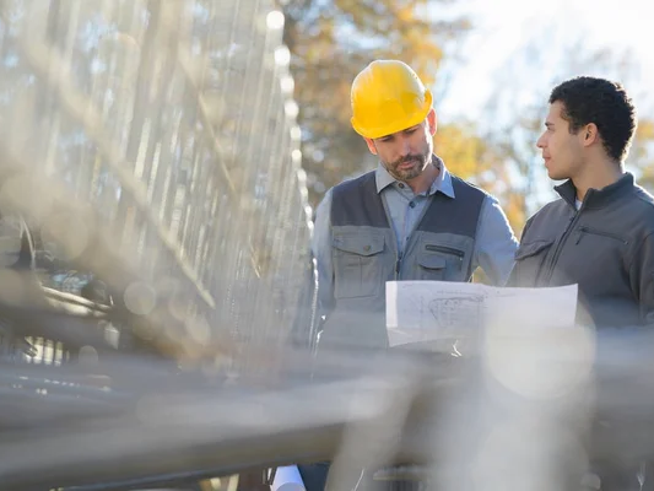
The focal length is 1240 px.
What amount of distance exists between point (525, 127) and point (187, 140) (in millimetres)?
26075

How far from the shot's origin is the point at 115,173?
2.75 m

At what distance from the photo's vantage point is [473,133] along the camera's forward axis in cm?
2624

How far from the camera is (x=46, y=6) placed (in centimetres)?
196

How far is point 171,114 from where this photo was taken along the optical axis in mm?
3295

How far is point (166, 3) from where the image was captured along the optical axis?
9.66 feet

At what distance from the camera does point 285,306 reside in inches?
229

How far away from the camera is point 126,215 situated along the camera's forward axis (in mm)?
2924

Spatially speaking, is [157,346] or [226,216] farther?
[226,216]

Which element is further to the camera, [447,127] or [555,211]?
[447,127]

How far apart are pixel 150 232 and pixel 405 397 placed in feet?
9.02

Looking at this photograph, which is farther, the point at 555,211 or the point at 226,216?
the point at 226,216

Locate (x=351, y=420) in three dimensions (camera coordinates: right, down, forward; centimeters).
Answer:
(1, 8, 55)

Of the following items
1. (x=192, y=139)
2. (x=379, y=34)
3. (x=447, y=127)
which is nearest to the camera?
(x=192, y=139)

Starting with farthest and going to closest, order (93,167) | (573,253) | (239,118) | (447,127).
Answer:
(447,127) > (239,118) > (573,253) > (93,167)

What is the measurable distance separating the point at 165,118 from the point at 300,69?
1423cm

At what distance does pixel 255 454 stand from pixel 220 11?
3409 mm

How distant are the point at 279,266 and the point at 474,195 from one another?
1.82 metres

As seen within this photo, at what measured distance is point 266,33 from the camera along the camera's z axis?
472 centimetres

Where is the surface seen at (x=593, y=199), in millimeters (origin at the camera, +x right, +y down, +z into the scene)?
(663, -115, 3094)

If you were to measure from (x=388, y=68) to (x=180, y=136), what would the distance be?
137 centimetres

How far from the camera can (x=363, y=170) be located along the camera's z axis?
19011 mm

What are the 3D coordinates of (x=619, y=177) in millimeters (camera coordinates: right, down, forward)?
(744, -173, 3161)
